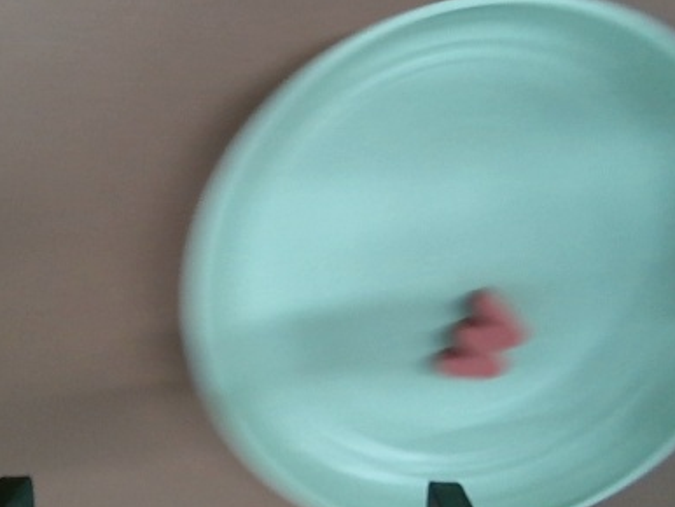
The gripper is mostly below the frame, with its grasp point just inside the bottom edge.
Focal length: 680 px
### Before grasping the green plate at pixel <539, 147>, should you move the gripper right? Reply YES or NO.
YES.

